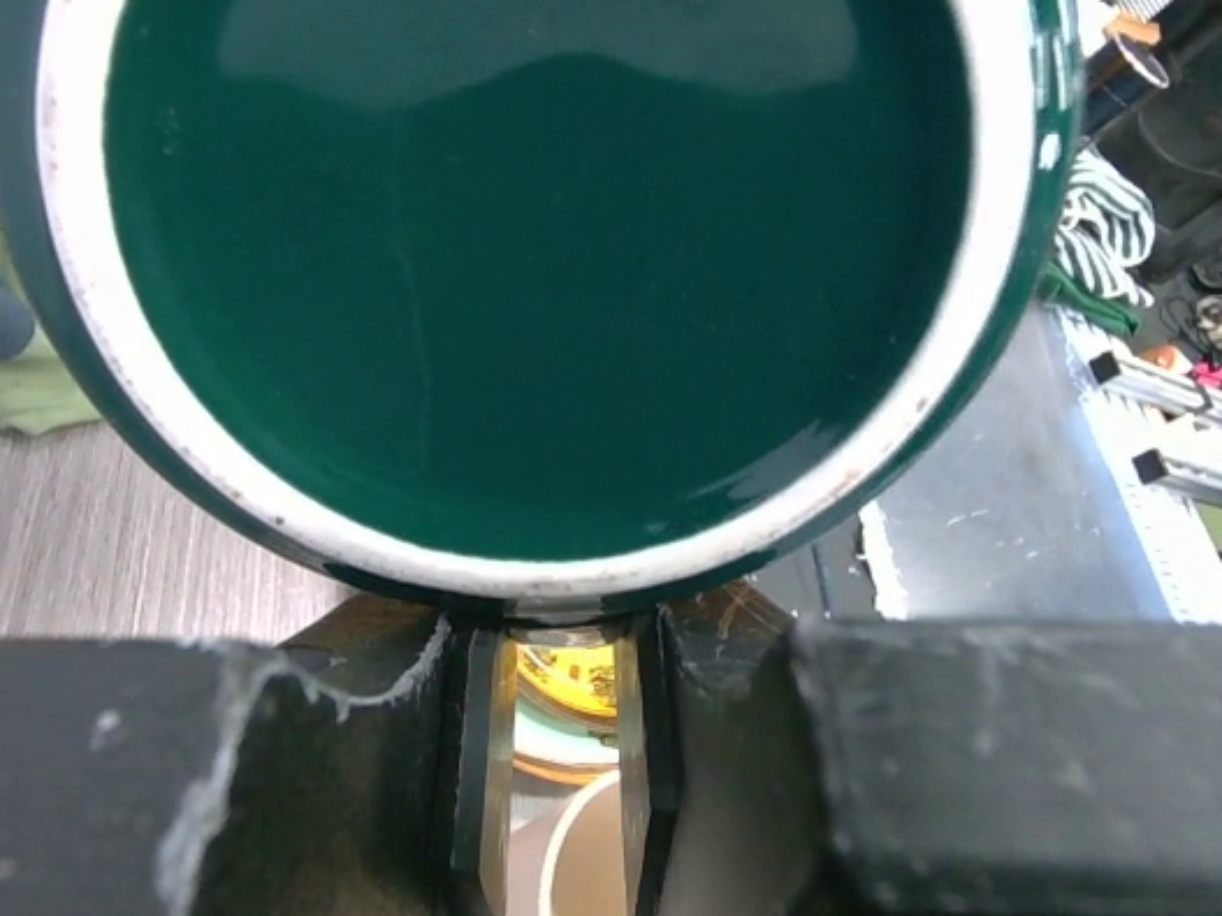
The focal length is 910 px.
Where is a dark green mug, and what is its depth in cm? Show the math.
Location: (527, 207)
Endpoints: (3, 219), (1053, 219)
Apparent size = 1053 - 3 = 1050 px
True size ≈ 8.3 cm
Distance from the camera = focal length * true size / apparent size = 910 * 8.3 / 1050 = 7.2 cm
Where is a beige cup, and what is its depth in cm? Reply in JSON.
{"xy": [585, 880], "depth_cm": 32.2}
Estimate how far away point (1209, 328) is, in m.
3.820
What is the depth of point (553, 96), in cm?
7.3
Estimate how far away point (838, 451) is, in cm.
7.8
